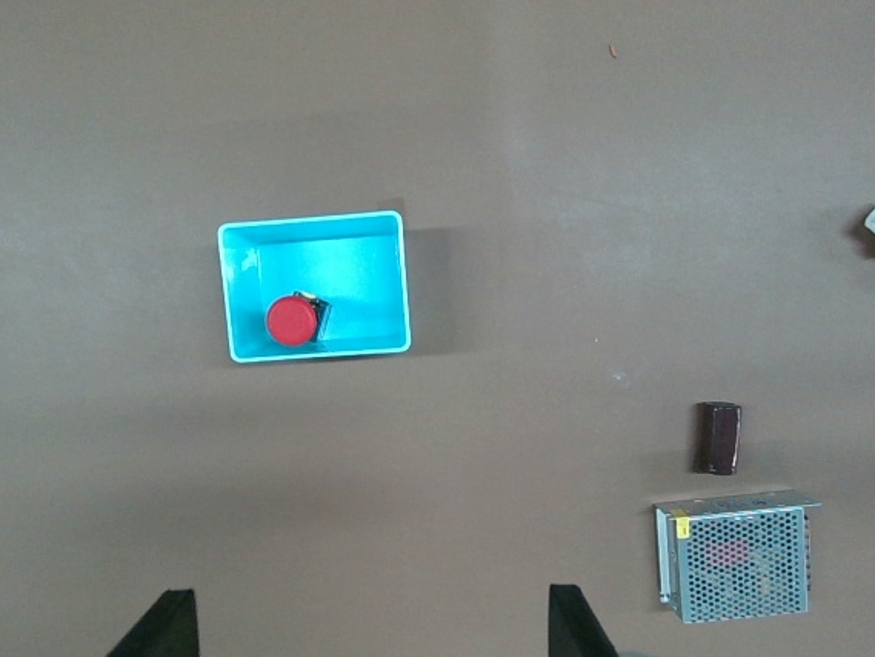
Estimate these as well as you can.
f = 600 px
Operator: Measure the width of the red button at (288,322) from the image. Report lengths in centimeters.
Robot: approximately 3.9 cm
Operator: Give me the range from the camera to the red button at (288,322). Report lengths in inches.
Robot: approximately 18.0 in
